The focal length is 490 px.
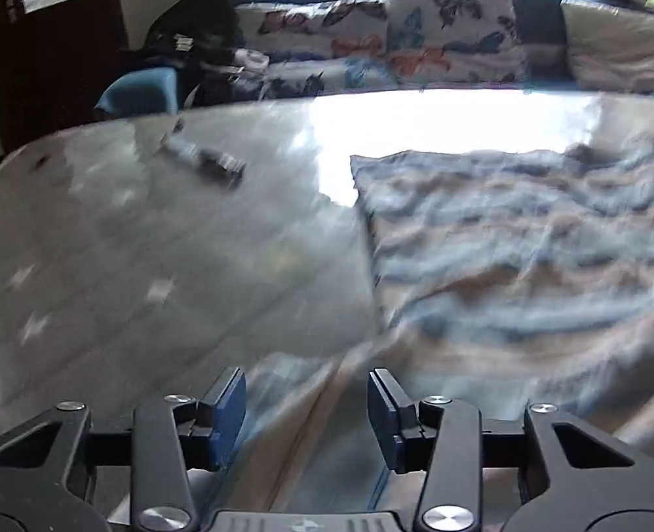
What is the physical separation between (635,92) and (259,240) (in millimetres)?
1964

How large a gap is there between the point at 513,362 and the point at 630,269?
0.126m

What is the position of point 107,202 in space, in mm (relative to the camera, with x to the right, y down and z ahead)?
(-190, -55, 391)

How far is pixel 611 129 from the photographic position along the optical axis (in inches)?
18.34

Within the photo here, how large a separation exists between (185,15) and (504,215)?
5.796 ft

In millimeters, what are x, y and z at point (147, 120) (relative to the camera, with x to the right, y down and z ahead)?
(-224, -183, 564)

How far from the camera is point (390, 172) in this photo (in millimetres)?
379

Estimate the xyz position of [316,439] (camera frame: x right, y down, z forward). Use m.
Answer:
(-0.004, 0.073, 0.197)

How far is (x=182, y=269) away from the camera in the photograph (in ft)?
0.989

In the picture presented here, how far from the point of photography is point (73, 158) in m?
0.487

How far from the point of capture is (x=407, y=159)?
40.0 centimetres

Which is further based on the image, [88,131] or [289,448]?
[88,131]

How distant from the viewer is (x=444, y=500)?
0.067 meters

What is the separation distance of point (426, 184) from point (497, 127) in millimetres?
164

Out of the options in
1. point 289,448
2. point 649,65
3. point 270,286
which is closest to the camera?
point 289,448

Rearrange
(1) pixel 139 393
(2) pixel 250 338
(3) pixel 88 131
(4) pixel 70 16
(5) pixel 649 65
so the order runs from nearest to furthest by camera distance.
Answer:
(1) pixel 139 393 → (2) pixel 250 338 → (3) pixel 88 131 → (5) pixel 649 65 → (4) pixel 70 16

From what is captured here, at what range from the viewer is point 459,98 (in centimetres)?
55.4

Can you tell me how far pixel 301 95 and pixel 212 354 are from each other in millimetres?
1507

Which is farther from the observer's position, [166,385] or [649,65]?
[649,65]

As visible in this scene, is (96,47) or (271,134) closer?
(271,134)

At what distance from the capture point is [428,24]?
1.697 metres

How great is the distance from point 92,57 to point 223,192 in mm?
2114

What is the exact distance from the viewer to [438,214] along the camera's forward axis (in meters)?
0.333
